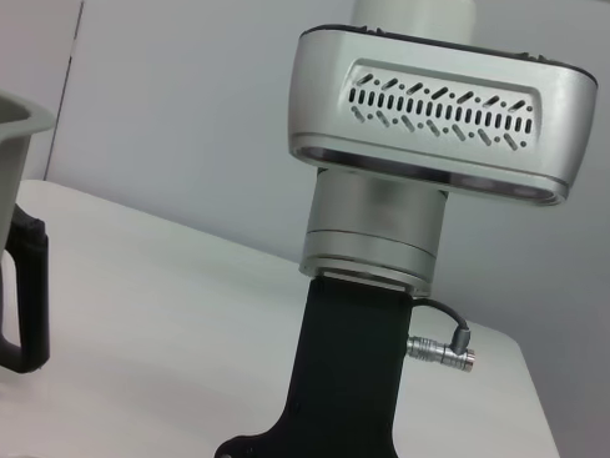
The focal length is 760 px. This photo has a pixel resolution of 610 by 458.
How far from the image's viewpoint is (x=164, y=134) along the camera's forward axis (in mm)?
871

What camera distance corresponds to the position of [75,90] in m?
0.872

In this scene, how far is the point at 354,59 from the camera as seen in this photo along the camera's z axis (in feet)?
0.895

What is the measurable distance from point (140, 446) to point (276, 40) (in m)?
0.513

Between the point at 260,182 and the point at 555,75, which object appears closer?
the point at 555,75

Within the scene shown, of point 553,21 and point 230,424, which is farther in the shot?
point 553,21

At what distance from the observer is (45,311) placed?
44.8 cm

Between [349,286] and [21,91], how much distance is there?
610 millimetres

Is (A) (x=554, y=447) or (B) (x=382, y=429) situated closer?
(B) (x=382, y=429)

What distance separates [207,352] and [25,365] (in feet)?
0.555

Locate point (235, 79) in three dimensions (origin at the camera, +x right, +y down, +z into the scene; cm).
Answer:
(-7.8, -16.8, 84.8)

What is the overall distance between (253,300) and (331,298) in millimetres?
425

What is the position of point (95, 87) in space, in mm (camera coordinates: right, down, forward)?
(-240, -162, 869)

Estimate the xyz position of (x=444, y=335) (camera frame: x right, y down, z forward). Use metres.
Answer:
(0.143, 0.108, 0.783)

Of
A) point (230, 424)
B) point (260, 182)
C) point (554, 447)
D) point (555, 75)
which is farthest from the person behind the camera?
point (260, 182)

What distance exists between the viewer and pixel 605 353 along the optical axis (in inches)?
34.15

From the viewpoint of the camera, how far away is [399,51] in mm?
271

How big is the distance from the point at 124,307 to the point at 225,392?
13.4 centimetres

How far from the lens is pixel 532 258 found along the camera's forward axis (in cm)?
85.3

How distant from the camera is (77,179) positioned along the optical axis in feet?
2.937

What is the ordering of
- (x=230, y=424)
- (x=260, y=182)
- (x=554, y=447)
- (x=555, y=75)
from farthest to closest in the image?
(x=260, y=182) → (x=554, y=447) → (x=230, y=424) → (x=555, y=75)

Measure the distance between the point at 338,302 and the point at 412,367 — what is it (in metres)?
0.404

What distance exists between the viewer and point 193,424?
0.489 m
